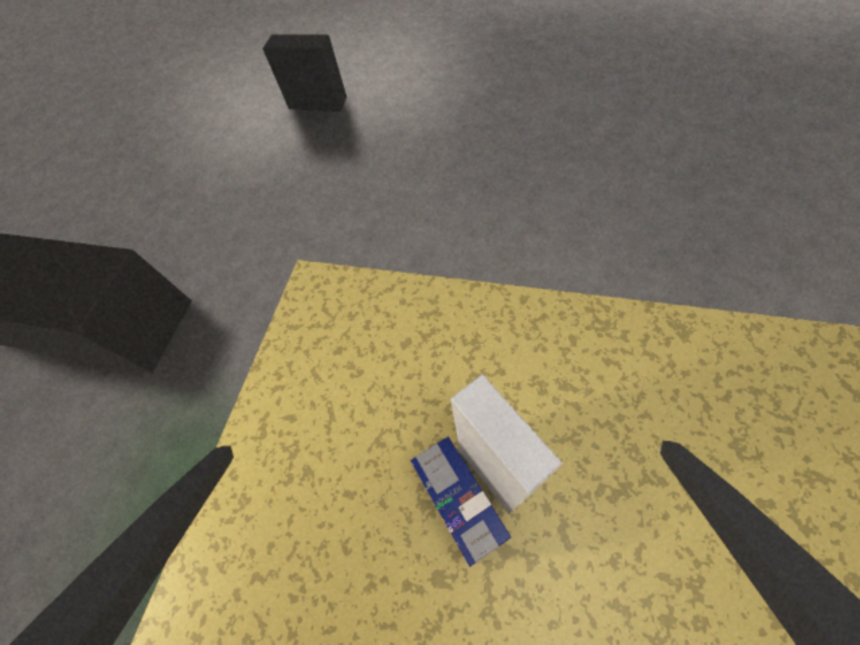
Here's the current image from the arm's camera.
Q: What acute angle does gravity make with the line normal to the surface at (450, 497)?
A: 0°
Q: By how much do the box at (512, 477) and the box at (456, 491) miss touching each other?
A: 0.005 m
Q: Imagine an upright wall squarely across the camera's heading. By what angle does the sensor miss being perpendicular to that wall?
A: 29°
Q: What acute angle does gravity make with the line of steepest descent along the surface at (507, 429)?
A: 90°
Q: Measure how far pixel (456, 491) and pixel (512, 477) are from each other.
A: 0.104 m
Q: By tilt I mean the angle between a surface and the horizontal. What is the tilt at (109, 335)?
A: 90°
